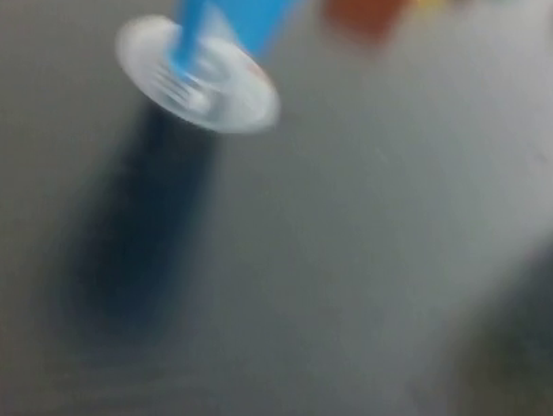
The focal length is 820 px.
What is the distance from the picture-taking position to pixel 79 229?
0.22 meters

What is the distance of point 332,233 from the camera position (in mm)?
260

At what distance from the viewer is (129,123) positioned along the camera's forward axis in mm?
255

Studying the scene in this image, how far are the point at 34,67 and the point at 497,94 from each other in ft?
0.71

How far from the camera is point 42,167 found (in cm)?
22.7

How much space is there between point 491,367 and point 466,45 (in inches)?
8.06

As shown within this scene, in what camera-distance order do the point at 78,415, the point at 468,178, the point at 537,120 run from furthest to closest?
the point at 537,120 > the point at 468,178 > the point at 78,415

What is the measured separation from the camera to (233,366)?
206 millimetres

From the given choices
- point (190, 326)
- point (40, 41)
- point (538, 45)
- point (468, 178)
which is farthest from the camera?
point (538, 45)

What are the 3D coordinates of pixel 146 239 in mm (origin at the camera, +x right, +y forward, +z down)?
(-35, 224, 9)

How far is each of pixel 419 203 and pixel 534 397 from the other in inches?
3.13

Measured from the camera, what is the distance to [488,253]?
0.29 meters

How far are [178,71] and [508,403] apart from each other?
0.488 feet

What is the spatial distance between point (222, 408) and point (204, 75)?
122 mm

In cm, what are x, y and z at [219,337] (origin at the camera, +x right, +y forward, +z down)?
(-1.5, 21.1, 3.3)

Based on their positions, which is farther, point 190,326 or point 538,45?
point 538,45

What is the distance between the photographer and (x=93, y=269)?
0.21 m

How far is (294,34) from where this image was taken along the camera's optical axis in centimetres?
33.7

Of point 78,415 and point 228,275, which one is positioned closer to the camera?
point 78,415

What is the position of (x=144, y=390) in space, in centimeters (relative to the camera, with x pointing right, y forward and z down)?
(-3.0, 19.1, 4.2)

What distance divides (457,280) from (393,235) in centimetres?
2.6

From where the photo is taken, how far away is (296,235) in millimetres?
252

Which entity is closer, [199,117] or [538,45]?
[199,117]
